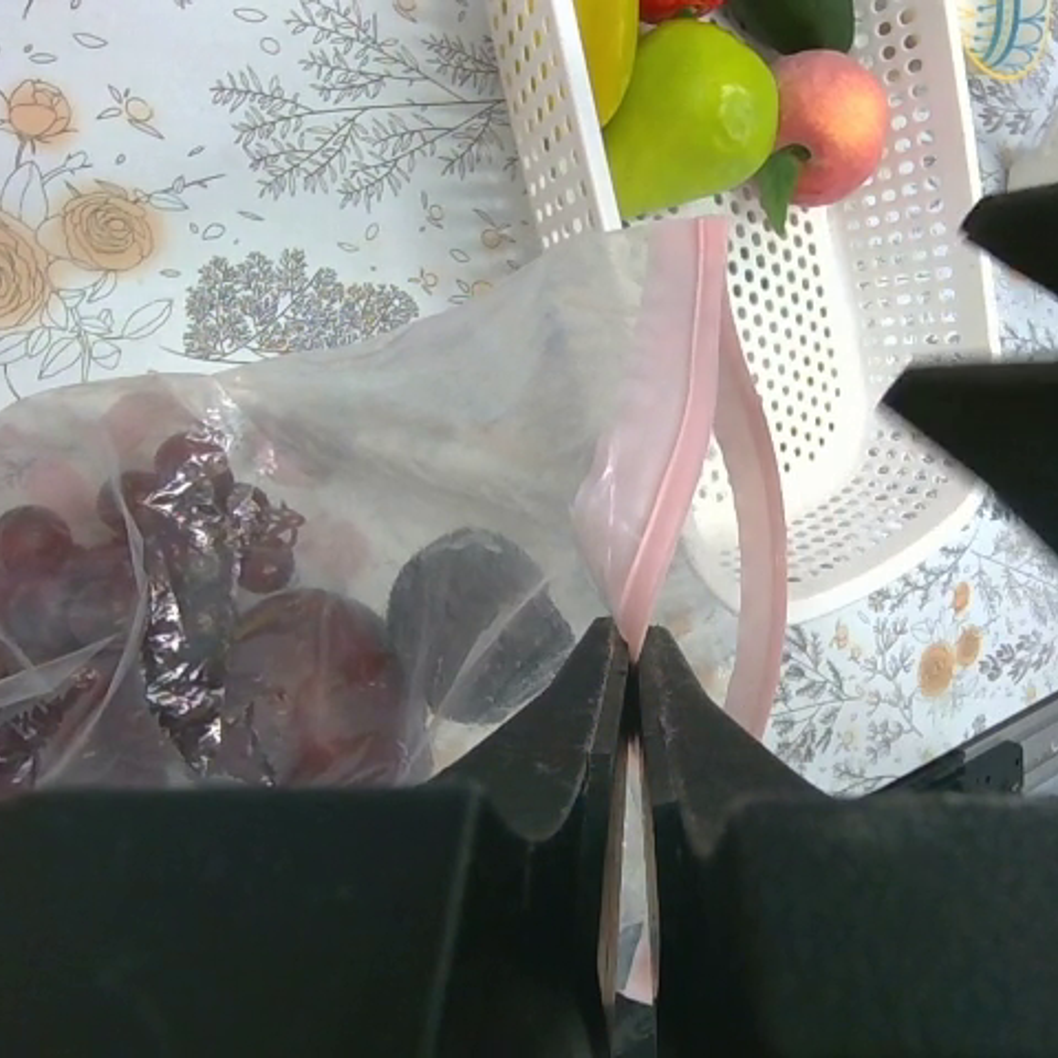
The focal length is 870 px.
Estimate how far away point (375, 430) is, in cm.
33.3
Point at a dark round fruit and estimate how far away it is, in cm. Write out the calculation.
Position in the image: (31, 541)
Edges: (30, 505), (30, 571)
Span in pixels = 571 - 505 = 66 px
Actual span: about 2.2 cm
Distance = focal length * actual span / span in pixels = 870 * 2.2 / 66 = 29.0 cm
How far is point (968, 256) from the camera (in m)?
0.452
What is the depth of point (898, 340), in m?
0.493
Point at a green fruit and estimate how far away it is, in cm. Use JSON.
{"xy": [693, 126], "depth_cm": 36.8}
